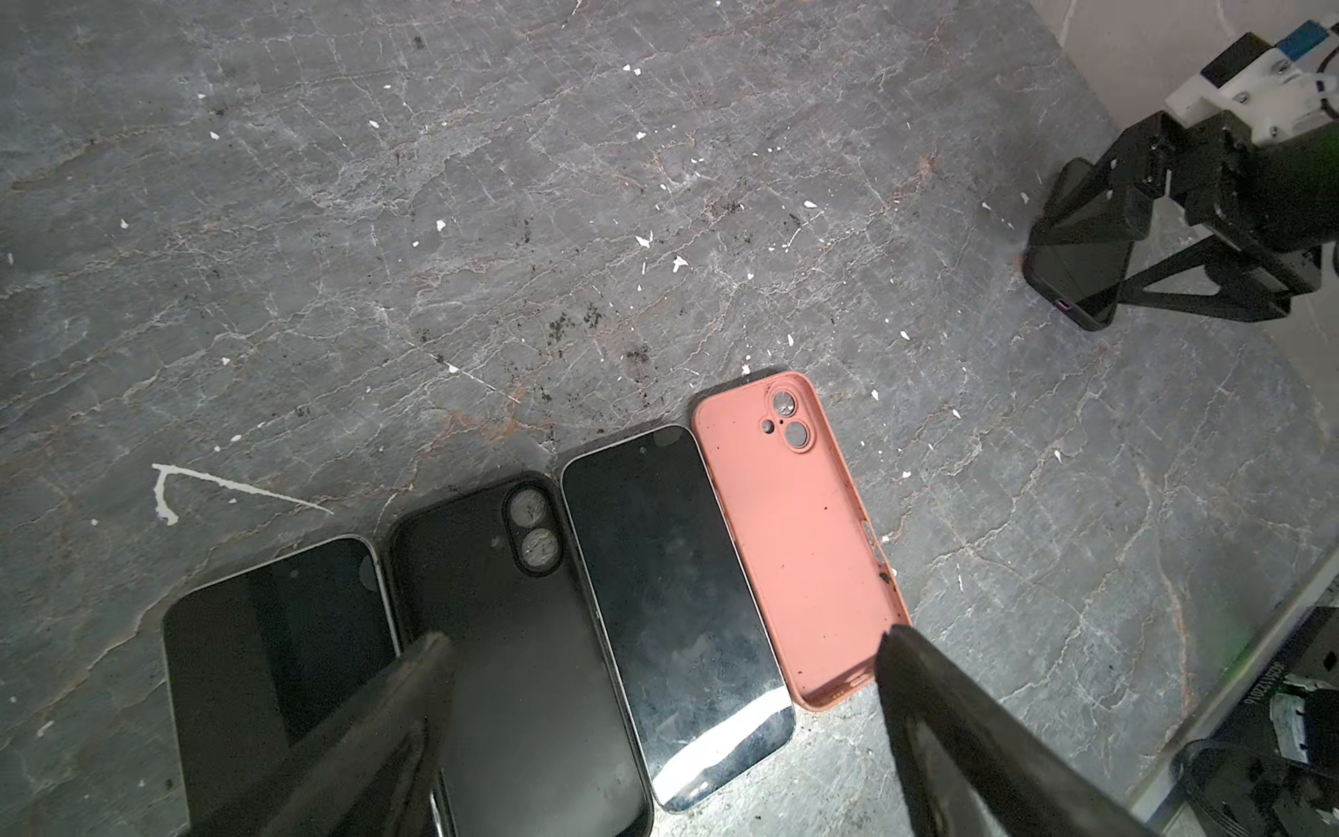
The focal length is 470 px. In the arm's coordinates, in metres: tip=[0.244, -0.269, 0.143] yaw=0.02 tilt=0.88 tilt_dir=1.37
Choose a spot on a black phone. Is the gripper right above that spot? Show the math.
Black phone: pixel (694, 660)
Going straight down, the gripper lands at: (596, 630)
Error right in the image: about 0.048 m
Error up in the image: about -0.013 m
Image right, in the arm's axes = (cos(yaw), sin(yaw)) = (cos(0.02), sin(0.02)) = (1.000, 0.020)
Image up, in the arm's axes = (-sin(yaw), cos(yaw)) = (-0.020, 1.000)
Move = error right * image right + error up * image up = 0.048 * (1.000, 0.020) + (-0.013) * (-0.020, 1.000) = (0.048, -0.012) m
Goal = tip + move = (0.244, -0.269) + (0.048, -0.012) = (0.292, -0.281) m
Length of the move = sqrt(0.048^2 + (-0.012)^2) = 0.049 m
Lined up (within 0.02 m)? 0.049 >= 0.02, so no
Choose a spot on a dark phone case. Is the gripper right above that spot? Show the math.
Dark phone case: pixel (541, 771)
Going straight down, the gripper lands at: (596, 630)
Error right in the image: about -0.018 m
Error up in the image: about -0.050 m
Image right, in the arm's axes = (cos(yaw), sin(yaw)) = (cos(0.02), sin(0.02)) = (1.000, 0.020)
Image up, in the arm's axes = (-sin(yaw), cos(yaw)) = (-0.020, 1.000)
Move = error right * image right + error up * image up = -0.018 * (1.000, 0.020) + (-0.050) * (-0.020, 1.000) = (-0.017, -0.050) m
Goal = tip + move = (0.244, -0.269) + (-0.017, -0.050) = (0.227, -0.319) m
Length of the move = sqrt((-0.017)^2 + (-0.050)^2) = 0.053 m
Lined up (within 0.02 m)? 0.053 >= 0.02, so no
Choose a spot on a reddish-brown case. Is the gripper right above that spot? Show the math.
Reddish-brown case: pixel (816, 565)
Going straight down, the gripper lands at: (596, 630)
Error right in the image: about 0.115 m
Error up in the image: about 0.028 m
Image right, in the arm's axes = (cos(yaw), sin(yaw)) = (cos(0.02), sin(0.02)) = (1.000, 0.020)
Image up, in the arm's axes = (-sin(yaw), cos(yaw)) = (-0.020, 1.000)
Move = error right * image right + error up * image up = 0.115 * (1.000, 0.020) + 0.028 * (-0.020, 1.000) = (0.114, 0.030) m
Goal = tip + move = (0.244, -0.269) + (0.114, 0.030) = (0.358, -0.239) m
Length of the move = sqrt(0.114^2 + 0.030^2) = 0.118 m
Lined up (within 0.02 m)? 0.118 >= 0.02, so no
